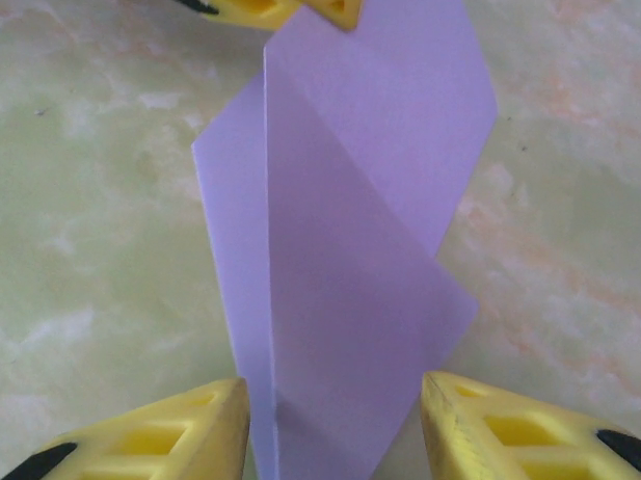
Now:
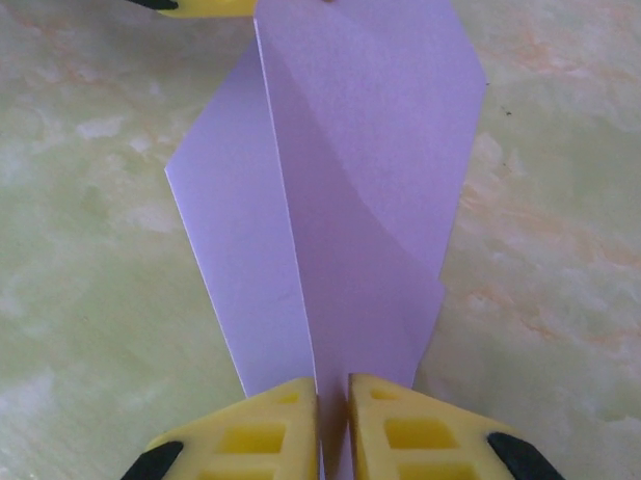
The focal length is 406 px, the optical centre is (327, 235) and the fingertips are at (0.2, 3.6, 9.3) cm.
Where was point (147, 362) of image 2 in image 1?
[176, 314]
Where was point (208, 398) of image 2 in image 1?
[225, 354]
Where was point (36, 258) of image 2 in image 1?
[91, 207]
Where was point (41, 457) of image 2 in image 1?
[77, 378]
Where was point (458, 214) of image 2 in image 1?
[463, 231]
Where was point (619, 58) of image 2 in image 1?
[632, 115]
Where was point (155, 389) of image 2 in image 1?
[181, 338]
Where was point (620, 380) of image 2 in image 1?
[581, 401]
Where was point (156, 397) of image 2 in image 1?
[181, 345]
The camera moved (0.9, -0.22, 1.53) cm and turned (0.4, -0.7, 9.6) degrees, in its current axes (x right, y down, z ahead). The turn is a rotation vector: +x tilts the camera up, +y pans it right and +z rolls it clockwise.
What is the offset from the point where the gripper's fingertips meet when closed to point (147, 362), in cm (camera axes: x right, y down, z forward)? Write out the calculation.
Same point in image 1: (176, 314)
Lens distortion: small
Corrected for the turn = (176, 314) rotated by (-0.4, 0.7, -9.6) degrees = (197, 340)
Disparity in x = 197 - 147 = 50 px
Pixels from centre = 197 - 327 = -130 px
Depth = (focal length * move right - pixels from centre * move ahead) / disparity = (406 * 0.9 - (-130) * 1.53) / 50 = (365.4 - (-198.9)) / 50 = 564.3 / 50 = 11.3 cm
Right of the camera = (x - centre x) * depth / focal length = (147 - 327) * 11.3 / 406 = -5.0 cm
Down from the camera = (y - centre y) * depth / focal length = (362 - 235) * 11.3 / 406 = 3.5 cm
From the fingertips = (right, down, depth) - fingertips = (-5.0, 3.5, 11.3) - (0.2, 3.6, 9.3) = (-5.2, -0.1, 2.0) cm
Is that point where the fingertips would close? no
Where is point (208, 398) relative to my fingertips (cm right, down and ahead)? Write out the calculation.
Same point in image 1: (225, 354)
Lens distortion: small
Corrected for the turn = (225, 354) rotated by (-0.4, 0.7, -9.6) degrees = (251, 372)
Disparity in x = 251 - 208 = 43 px
Pixels from centre = 251 - 327 = -76 px
Depth = (focal length * move right - pixels from centre * move ahead) / disparity = (406 * 0.9 - (-76) * 1.53) / 43 = (365.4 - (-116.28)) / 43 = 481.68 / 43 = 11.2 cm
Right of the camera = (x - centre x) * depth / focal length = (208 - 327) * 11.2 / 406 = -3.3 cm
Down from the camera = (y - centre y) * depth / focal length = (398 - 235) * 11.2 / 406 = 4.5 cm
From the fingertips = (right, down, depth) - fingertips = (-3.3, 4.5, 11.2) - (0.2, 3.6, 9.3) = (-3.5, 0.9, 1.9) cm
Is that point where the fingertips would close? maybe
